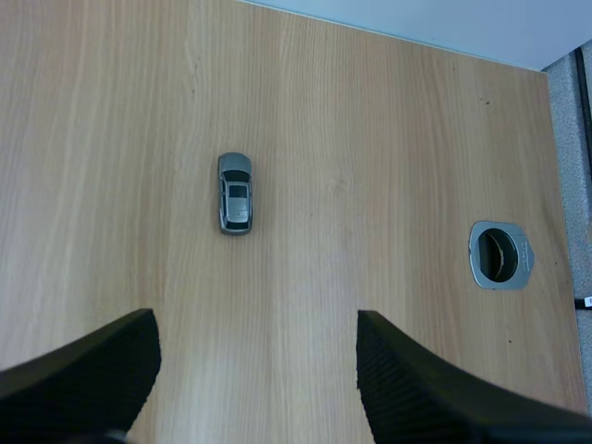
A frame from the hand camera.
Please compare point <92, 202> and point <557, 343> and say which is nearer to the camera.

Point <92, 202>

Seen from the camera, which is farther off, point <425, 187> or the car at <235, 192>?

Point <425, 187>

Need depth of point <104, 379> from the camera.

8.5 cm

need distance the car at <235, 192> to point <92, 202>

10.7 cm

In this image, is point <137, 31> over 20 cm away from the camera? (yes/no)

Yes

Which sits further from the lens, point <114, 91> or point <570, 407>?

Point <570, 407>

